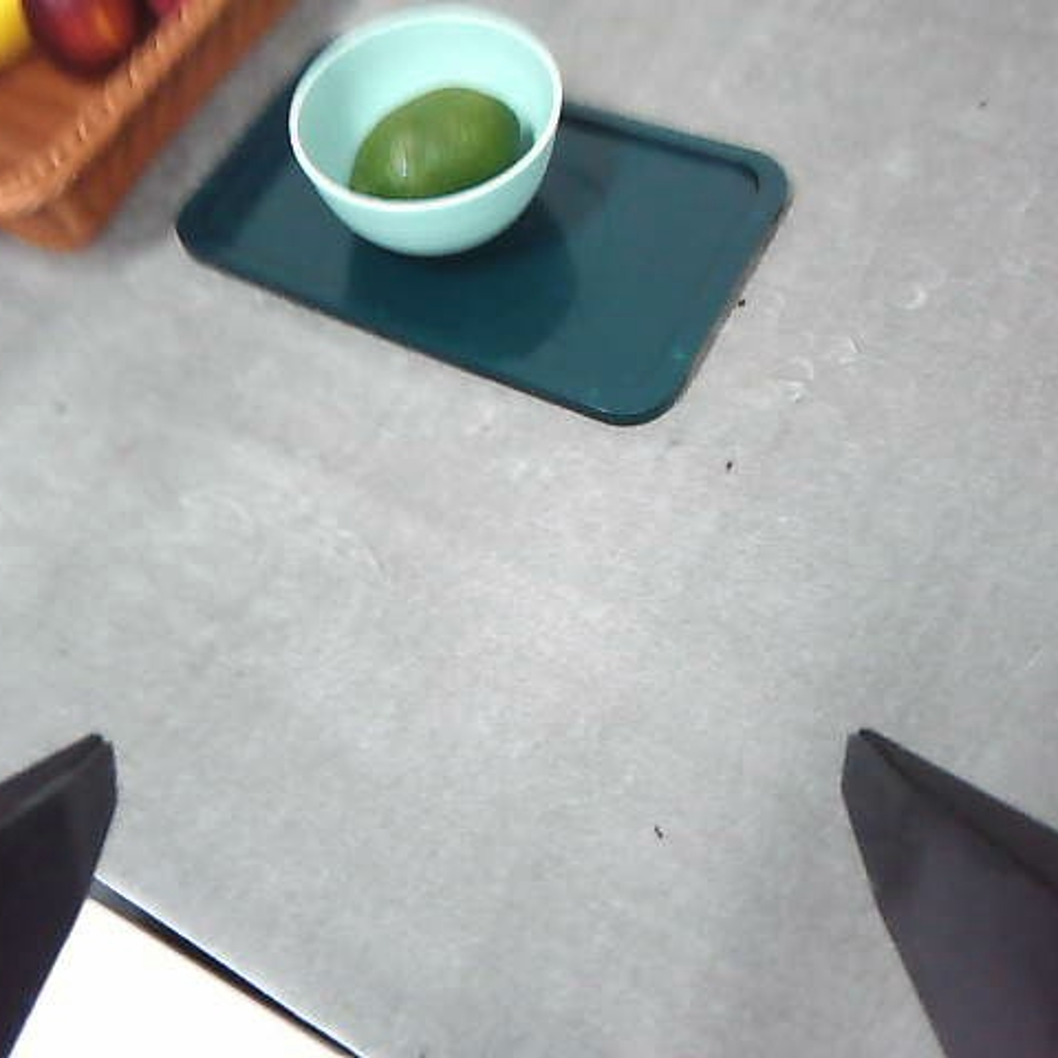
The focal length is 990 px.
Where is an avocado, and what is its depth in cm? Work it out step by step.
Position in the image: (433, 142)
Edge pixels: (351, 172), (517, 117)
Size in pixels = sqrt((517 - 351)**2 + (172 - 117)**2) = 175 px
Physical size ~ 7.7 cm
Depth = focal length * physical size / size in pixels = 990 * 7.7 / 175 = 43.6 cm
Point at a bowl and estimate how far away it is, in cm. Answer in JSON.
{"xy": [336, 100], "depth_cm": 45.2}
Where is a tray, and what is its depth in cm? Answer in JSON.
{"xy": [638, 263], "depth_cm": 45.4}
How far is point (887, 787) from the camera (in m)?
0.110
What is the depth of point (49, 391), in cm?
45.9
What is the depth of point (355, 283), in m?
0.466
